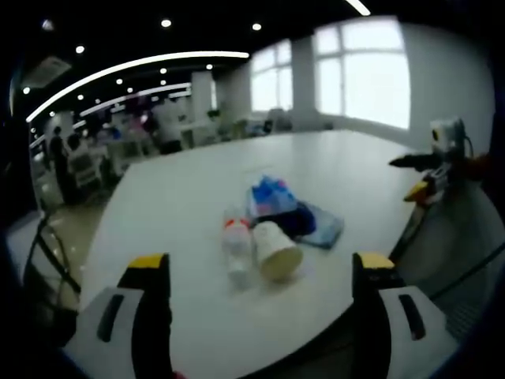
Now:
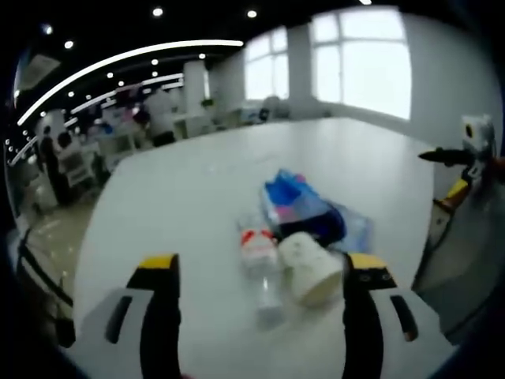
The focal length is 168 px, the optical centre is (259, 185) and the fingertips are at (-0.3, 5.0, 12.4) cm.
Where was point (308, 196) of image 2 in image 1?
[280, 195]
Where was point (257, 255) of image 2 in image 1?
[234, 235]
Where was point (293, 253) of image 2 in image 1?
[260, 234]
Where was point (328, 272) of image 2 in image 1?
[283, 247]
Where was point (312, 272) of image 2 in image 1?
[269, 246]
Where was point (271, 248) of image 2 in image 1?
[247, 233]
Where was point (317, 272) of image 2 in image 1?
[273, 246]
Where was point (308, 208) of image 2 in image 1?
[280, 205]
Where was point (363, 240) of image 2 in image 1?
[327, 234]
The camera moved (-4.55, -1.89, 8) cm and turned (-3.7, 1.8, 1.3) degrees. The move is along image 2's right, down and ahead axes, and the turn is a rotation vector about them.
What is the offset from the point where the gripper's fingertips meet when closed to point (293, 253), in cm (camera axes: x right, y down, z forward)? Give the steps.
Same point in image 1: (260, 234)
Lens distortion: too large to triangulate
Estimated depth ≈ 18.5 cm
Right of the camera ≈ 4.0 cm
Down from the camera ≈ 8.0 cm
From the fingertips = (right, down, depth) − fingertips = (4.0, 8.0, 18.5) − (-0.3, 5.0, 12.4) = (4.3, 3.0, 6.1) cm
If I closed now, would that point be between the fingertips? no
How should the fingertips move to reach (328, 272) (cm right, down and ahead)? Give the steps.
Same point in image 1: (283, 247)
Lens distortion: too large to triangulate
Estimated depth ≈ 14.5 cm
Right of the camera ≈ 7.1 cm
Down from the camera ≈ 8.9 cm
From the fingertips = (right, down, depth) − fingertips = (7.1, 8.9, 14.5) − (-0.3, 5.0, 12.4) = (7.4, 3.9, 2.1) cm
If I closed now, would that point be between the fingertips? no
